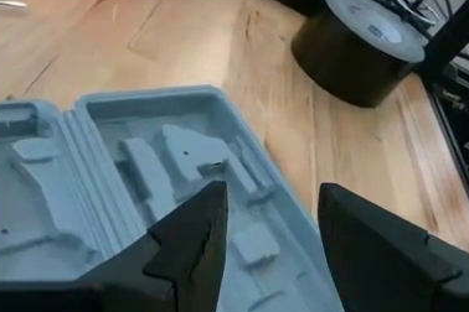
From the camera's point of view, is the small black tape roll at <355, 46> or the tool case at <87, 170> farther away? The farther one is the small black tape roll.
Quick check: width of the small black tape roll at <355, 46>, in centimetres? Close to 12.3 centimetres.
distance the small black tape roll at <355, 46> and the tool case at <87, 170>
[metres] That's roughly 0.302 metres.
